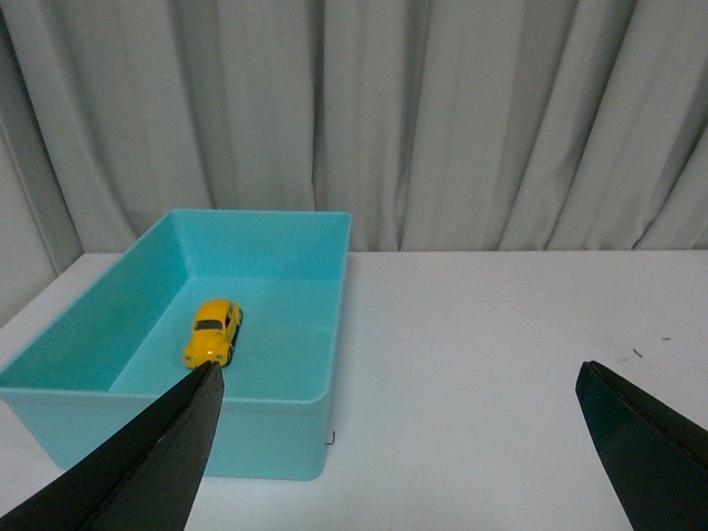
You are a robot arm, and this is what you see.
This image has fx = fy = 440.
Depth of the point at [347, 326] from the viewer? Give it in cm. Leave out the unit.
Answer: 53.2
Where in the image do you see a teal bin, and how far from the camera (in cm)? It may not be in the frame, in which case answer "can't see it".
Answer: [289, 437], 31.8cm
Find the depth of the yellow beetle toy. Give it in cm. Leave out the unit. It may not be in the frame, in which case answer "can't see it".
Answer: 44.4
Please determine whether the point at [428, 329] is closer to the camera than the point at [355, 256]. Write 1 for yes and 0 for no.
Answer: 1
